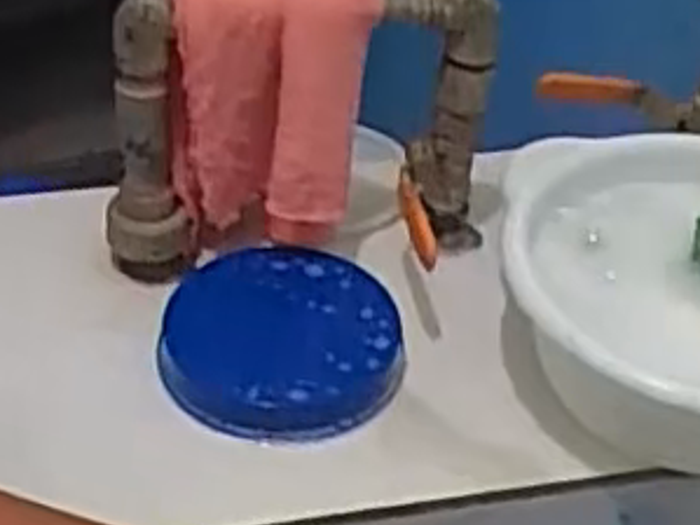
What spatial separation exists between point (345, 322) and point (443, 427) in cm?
7.2

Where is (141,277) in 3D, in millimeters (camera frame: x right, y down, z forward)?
(-111, 8, 713)

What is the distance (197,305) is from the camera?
26.94 inches

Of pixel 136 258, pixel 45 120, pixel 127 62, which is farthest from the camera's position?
pixel 45 120

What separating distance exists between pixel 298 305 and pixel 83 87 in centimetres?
131.7

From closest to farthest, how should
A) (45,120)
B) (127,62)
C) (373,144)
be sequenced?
(127,62), (373,144), (45,120)

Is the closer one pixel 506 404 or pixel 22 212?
pixel 506 404

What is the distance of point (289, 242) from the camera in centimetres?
71.0

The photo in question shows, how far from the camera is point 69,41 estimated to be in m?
1.863

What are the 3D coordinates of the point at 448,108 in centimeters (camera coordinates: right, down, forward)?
(5.1, -8.0, 70.1)

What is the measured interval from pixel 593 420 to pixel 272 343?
0.162m

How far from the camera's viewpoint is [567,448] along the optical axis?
25.97 inches

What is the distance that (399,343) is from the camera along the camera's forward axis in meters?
0.667

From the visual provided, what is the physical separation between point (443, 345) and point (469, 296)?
0.127 feet

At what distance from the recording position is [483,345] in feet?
2.283

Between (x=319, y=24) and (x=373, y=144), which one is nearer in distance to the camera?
(x=319, y=24)

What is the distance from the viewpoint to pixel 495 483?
62.9 cm

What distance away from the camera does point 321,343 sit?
66.5 centimetres

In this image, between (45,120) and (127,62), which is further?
(45,120)

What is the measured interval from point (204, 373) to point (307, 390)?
5.0cm

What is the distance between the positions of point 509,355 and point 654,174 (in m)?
0.124

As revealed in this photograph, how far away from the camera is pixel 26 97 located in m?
1.977

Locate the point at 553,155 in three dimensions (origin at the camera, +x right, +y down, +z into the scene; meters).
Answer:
(0.106, -0.055, 0.697)
